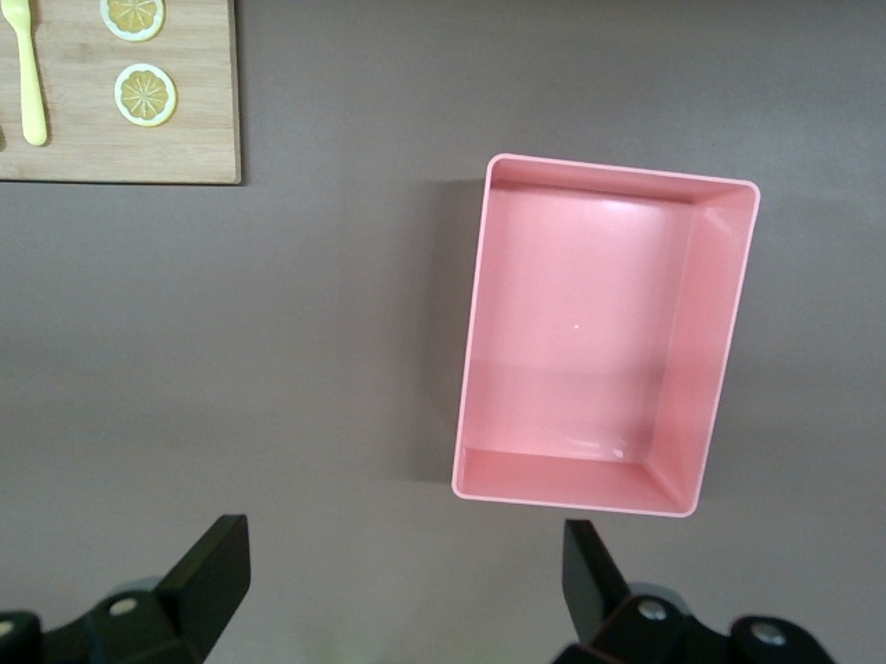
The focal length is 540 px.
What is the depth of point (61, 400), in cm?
60.1
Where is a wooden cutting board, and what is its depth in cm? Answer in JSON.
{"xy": [93, 145], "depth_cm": 53.9}
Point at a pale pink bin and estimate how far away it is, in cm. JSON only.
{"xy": [611, 269], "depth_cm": 57.2}
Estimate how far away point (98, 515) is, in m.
0.627
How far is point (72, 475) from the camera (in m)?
0.618
